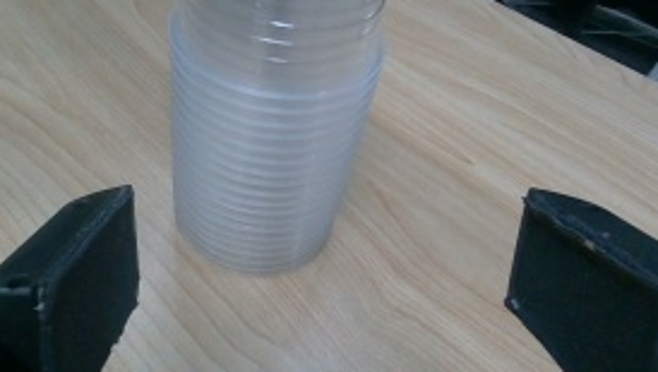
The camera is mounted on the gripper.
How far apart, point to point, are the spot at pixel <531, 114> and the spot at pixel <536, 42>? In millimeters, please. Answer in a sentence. Measured in 3D, the distance from the spot at pixel <531, 114> to the spot at pixel <536, 42> is 96 millimeters.
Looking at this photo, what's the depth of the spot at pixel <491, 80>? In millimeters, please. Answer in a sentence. From where the picture was taken, the spot at pixel <491, 80> is about 354 millimeters away.
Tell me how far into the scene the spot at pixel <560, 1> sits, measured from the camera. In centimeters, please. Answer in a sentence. The camera sees the spot at pixel <560, 1> at a depth of 170.0 centimeters.
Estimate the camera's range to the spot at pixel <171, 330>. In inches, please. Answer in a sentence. The spot at pixel <171, 330> lies at roughly 7.4 inches from the camera.
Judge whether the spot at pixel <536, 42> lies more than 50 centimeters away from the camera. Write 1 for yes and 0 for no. 0
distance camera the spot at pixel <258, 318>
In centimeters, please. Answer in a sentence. Measured from the camera, the spot at pixel <258, 318> is 19.8 centimeters away.
